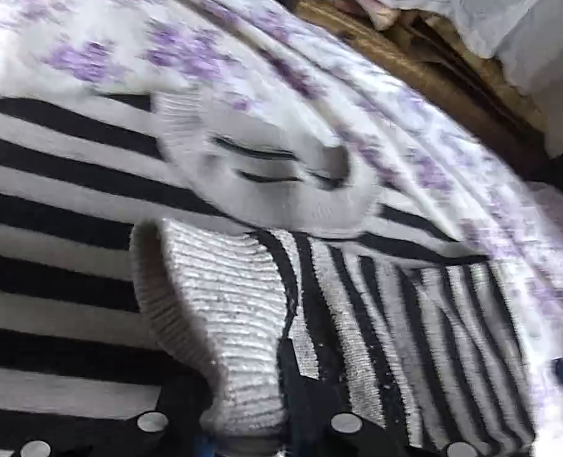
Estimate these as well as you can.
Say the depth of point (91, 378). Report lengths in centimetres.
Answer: 10.8 cm
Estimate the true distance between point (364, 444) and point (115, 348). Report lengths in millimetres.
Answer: 92 mm
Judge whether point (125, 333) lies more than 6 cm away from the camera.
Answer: yes
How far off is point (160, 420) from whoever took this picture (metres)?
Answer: 0.071 m
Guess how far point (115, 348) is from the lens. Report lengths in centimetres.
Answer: 11.9 cm
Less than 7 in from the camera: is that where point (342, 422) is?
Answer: yes
